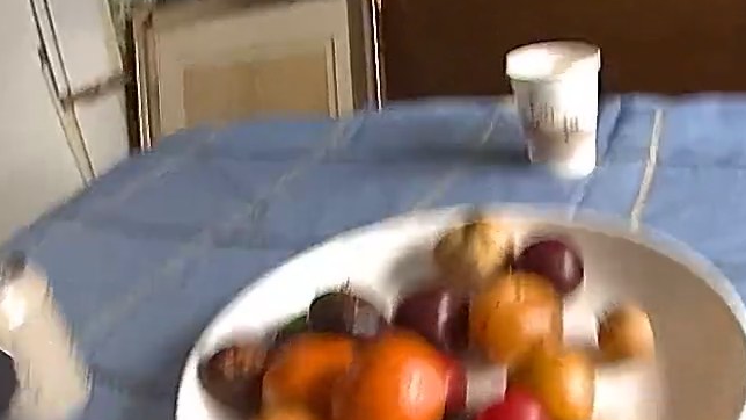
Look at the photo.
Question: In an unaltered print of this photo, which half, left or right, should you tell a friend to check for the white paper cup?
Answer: Right

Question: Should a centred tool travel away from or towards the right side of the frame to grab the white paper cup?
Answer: Towards

